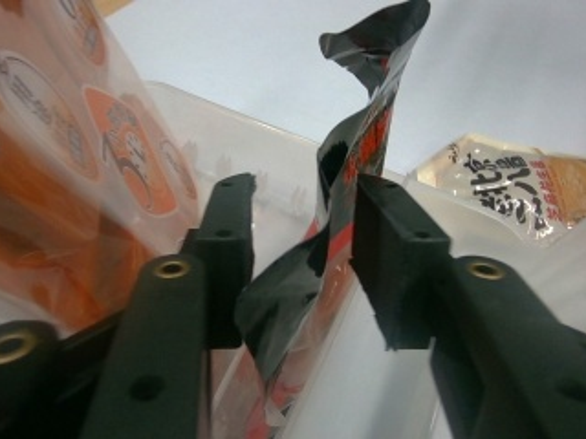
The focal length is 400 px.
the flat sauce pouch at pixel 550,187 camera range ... 9.4in
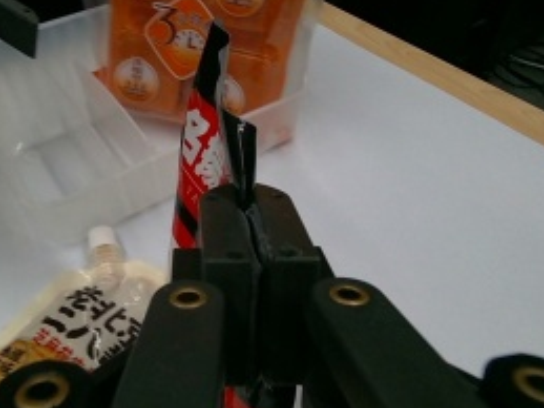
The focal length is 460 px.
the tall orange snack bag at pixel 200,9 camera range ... 12.4in
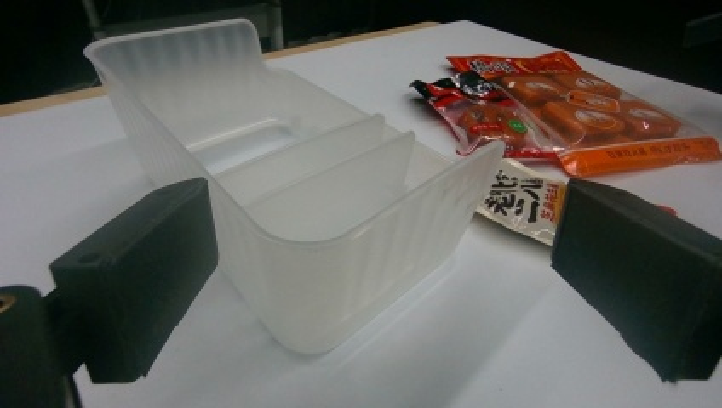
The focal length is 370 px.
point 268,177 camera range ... 8.1in
